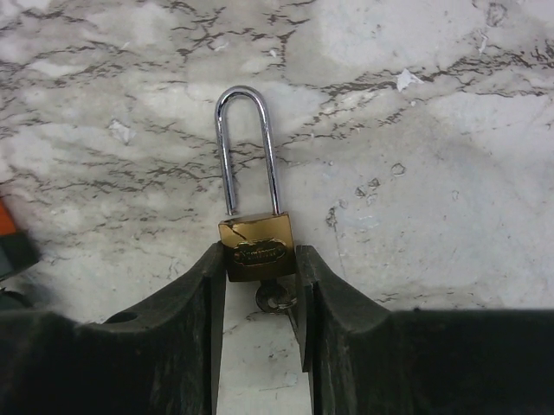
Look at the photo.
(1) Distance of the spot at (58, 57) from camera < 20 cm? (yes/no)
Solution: yes
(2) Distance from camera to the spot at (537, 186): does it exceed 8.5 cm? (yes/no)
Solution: yes
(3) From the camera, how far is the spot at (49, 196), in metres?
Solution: 0.151 m
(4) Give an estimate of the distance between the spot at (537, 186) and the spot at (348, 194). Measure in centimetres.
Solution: 8.4 cm
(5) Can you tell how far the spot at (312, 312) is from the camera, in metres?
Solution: 0.098 m
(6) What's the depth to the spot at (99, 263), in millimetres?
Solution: 157 mm
